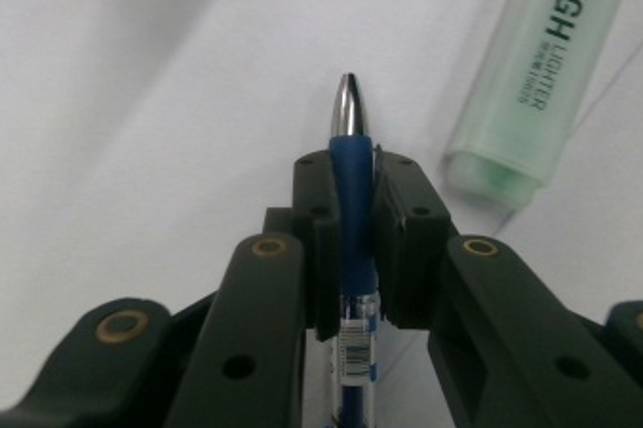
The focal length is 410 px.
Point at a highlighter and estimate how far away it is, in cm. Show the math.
Position in the image: (524, 103)
Endpoints: (480, 71), (578, 109)
Size in the image = √((578 − 480)² + (109 − 71)²) = 105 px
Real size ≈ 2.4 cm
Distance from the camera = focal length × real size ÷ size in the image = 410 × 2.4 ÷ 105 = 9.4 cm
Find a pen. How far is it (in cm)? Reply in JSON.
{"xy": [349, 145], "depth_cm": 9.6}
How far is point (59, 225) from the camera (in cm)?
11.1
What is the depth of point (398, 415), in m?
0.110
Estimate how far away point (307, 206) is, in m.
0.083
